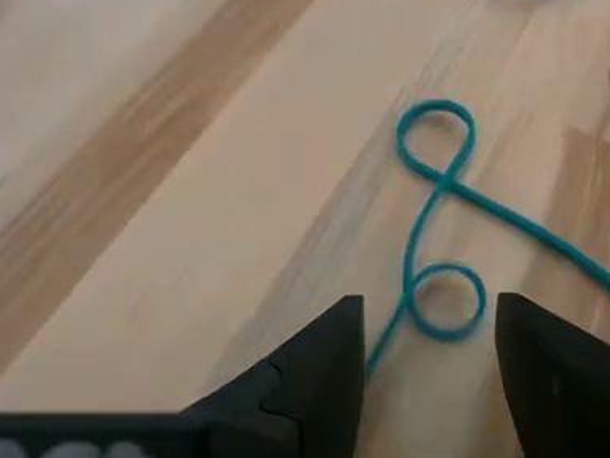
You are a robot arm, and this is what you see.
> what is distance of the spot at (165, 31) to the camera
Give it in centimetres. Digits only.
18.0
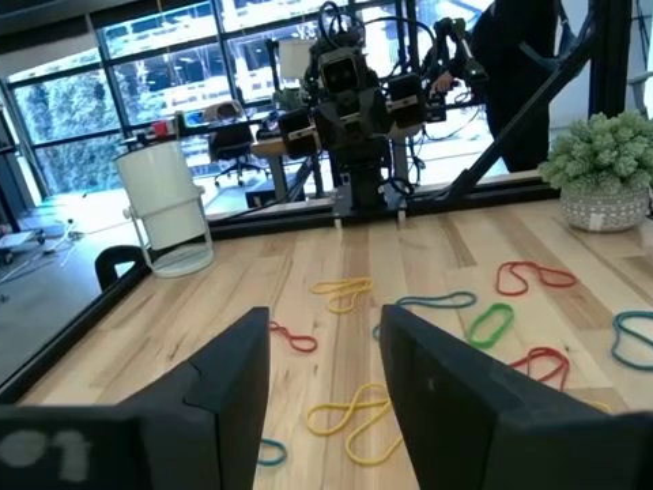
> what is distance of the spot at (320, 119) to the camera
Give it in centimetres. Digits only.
56.8
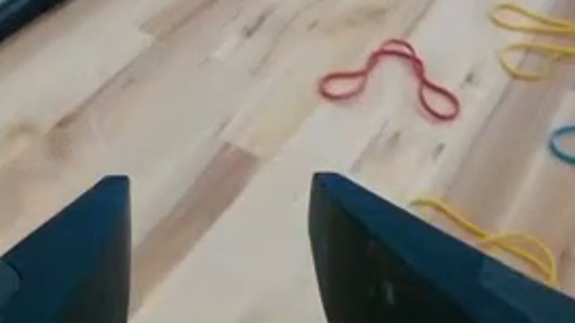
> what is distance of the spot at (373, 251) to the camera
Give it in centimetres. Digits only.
8.6
